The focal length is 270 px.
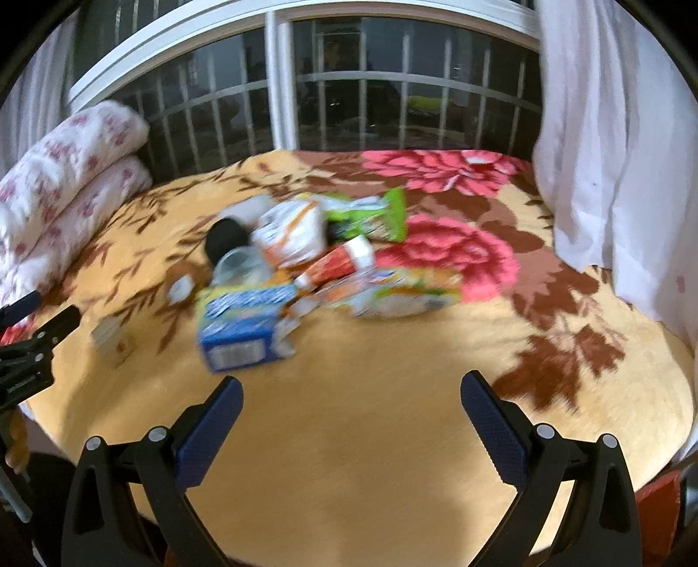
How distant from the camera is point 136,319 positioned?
0.807ft

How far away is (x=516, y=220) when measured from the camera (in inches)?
15.49

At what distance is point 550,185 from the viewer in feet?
1.149

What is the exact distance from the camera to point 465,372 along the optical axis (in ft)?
0.653

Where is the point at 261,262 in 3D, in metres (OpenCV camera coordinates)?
(-0.093, -0.042, 0.264)

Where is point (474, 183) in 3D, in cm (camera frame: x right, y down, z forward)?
(24.7, -24.1, 46.3)

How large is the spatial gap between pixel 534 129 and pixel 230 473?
37.39 inches

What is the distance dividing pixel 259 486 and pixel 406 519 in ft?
0.309

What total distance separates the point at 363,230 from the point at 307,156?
1.265 feet

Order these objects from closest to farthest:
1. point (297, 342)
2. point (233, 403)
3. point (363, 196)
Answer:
point (233, 403), point (297, 342), point (363, 196)

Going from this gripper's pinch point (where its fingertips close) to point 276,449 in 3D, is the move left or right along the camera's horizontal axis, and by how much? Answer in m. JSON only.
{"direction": "left", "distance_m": 0.051}

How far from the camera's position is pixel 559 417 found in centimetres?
14.9

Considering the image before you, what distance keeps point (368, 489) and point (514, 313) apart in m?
0.238

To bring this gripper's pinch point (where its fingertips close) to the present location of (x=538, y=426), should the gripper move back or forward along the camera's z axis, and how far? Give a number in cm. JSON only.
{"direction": "back", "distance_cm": 6.5}

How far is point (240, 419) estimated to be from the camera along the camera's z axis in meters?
0.168

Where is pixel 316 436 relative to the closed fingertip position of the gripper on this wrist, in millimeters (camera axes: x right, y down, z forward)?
(-24, 53, 33)

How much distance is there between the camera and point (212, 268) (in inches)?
11.48

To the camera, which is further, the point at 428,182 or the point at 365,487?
the point at 428,182

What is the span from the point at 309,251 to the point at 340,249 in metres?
0.042

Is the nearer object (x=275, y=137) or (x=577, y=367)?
(x=577, y=367)

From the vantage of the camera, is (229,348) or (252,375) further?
(252,375)

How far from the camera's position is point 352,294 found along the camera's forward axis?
23.3 cm

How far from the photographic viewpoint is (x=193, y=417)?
73mm

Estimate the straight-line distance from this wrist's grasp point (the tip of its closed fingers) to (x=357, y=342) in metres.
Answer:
0.108

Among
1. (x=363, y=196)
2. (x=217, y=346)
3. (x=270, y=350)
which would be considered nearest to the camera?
(x=217, y=346)

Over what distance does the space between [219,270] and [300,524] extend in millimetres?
247

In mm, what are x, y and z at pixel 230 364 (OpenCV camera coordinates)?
(-95, 49, 193)
